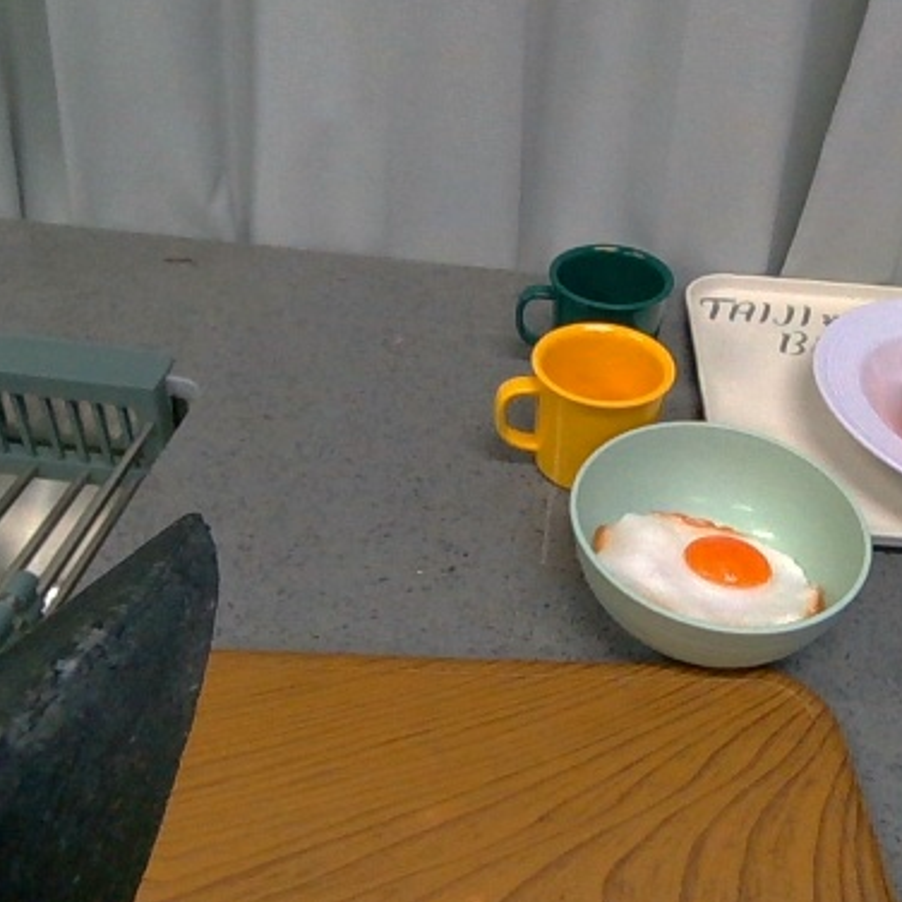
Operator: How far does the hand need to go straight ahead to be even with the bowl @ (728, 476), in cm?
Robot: approx. 31.1 centimeters
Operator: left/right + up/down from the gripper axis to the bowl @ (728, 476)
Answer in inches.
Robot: 3.8 inches right, 8.5 inches down
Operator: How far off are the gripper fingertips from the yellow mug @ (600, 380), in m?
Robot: approx. 0.429 meters
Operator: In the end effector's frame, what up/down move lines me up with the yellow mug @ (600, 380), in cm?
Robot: 20.0 centimeters down
